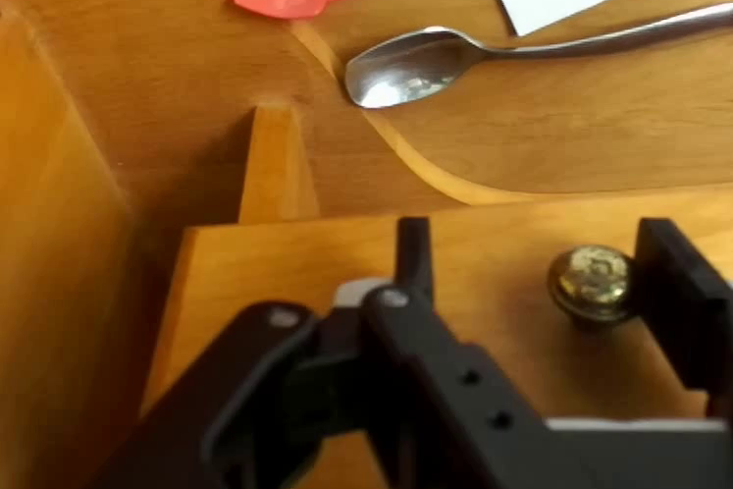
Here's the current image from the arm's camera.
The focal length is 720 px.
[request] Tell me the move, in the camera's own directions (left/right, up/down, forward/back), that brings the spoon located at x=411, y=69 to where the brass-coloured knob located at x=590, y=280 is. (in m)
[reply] right 0.037 m, down 0.077 m, back 0.183 m
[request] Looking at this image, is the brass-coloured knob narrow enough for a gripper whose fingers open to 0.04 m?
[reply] yes
